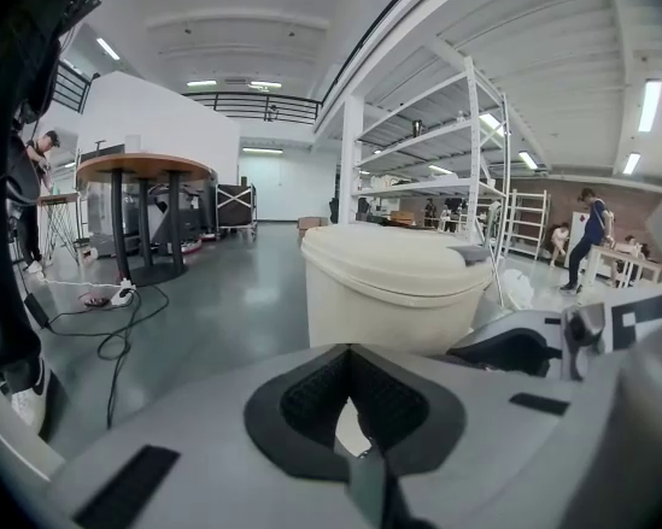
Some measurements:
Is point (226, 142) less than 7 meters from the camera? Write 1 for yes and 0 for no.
1
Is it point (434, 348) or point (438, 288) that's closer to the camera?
point (438, 288)
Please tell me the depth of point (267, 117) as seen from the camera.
about 3.91 meters
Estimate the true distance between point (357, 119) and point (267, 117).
about 3.14 meters
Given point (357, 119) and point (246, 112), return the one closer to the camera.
point (357, 119)
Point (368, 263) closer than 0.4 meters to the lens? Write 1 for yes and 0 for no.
1
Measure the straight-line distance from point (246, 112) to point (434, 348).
about 5.86 meters
